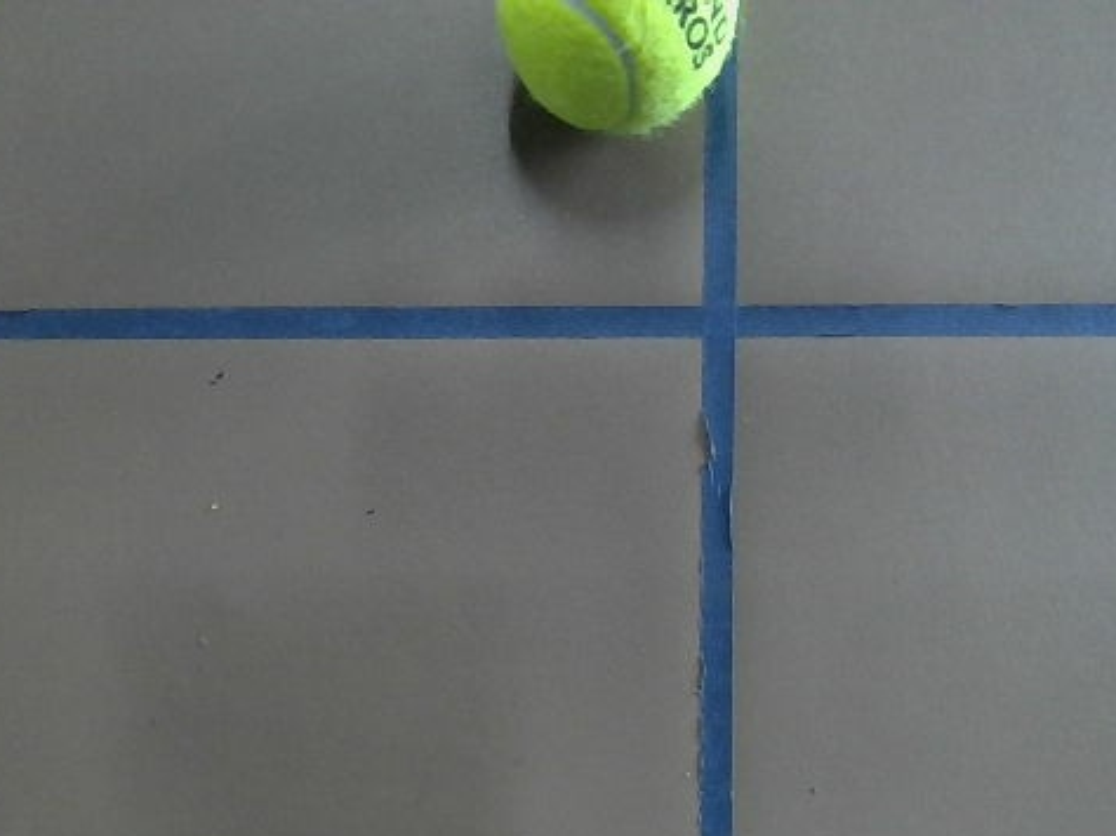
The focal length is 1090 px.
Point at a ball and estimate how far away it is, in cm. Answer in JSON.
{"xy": [618, 60], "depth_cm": 29.2}
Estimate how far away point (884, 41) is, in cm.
34.2
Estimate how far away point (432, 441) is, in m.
0.347
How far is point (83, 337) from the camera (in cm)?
35.0
